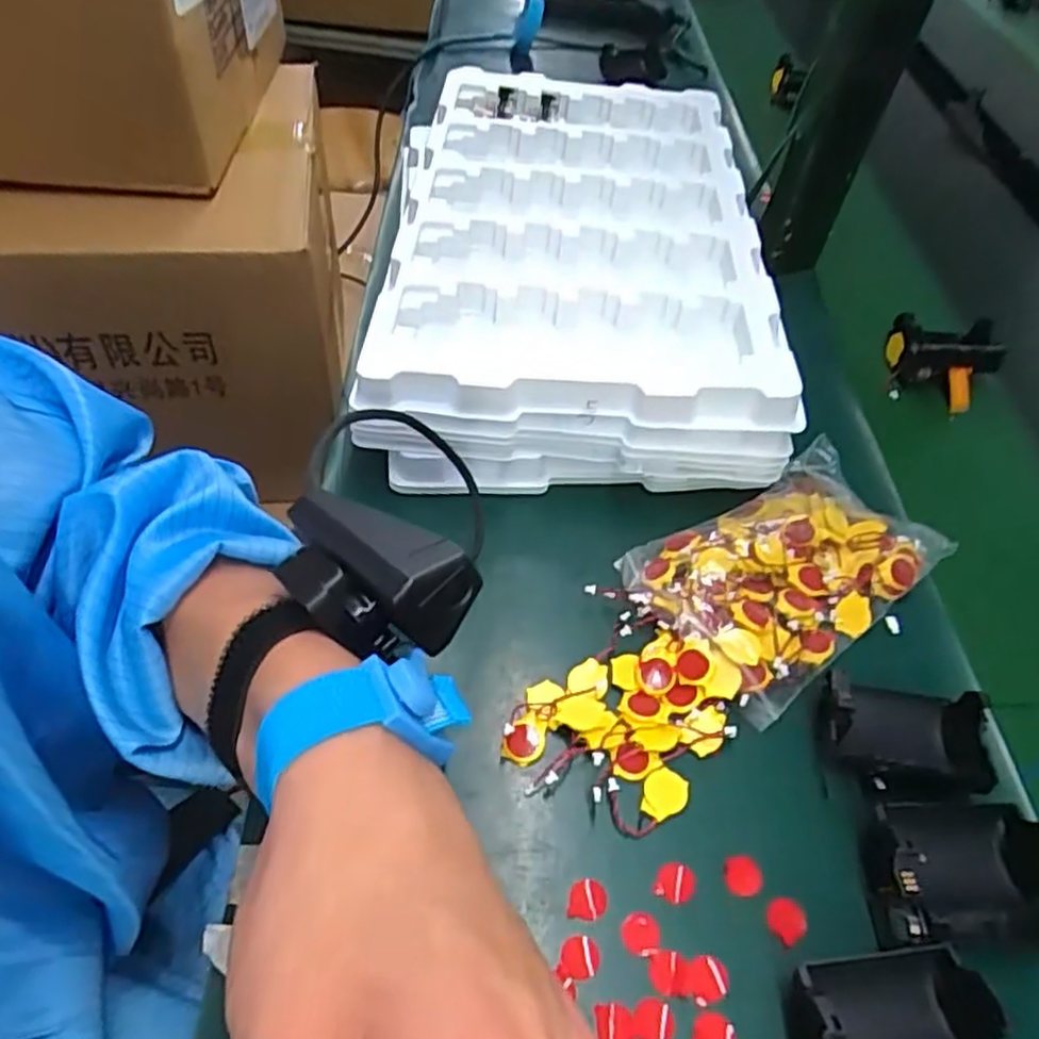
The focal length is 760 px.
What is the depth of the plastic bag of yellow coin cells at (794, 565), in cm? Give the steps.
Edges: (750, 724), (945, 537)
Physical size ~ 15.0 cm
Size in the image = sqrt((945 - 750)**2 + (724 - 537)**2) = 270 px
Depth = focal length * physical size / size in the image = 760 * 15.0 / 270 = 42.2 cm
